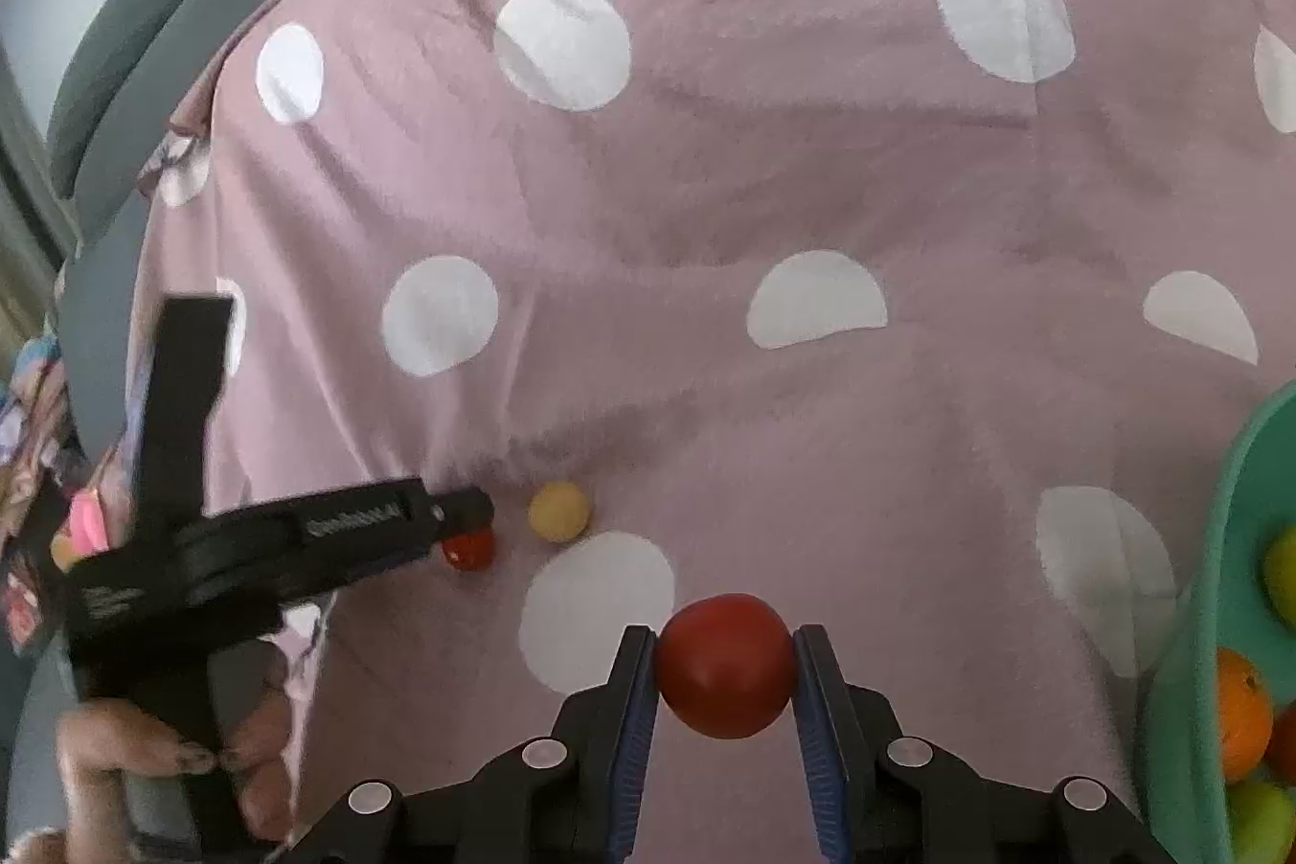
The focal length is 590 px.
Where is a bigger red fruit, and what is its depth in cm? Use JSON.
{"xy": [725, 665], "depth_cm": 10.6}
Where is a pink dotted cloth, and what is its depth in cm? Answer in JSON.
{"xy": [879, 211], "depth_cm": 25.1}
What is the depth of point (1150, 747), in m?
0.11
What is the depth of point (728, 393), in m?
0.24
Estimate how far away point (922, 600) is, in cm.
17.8
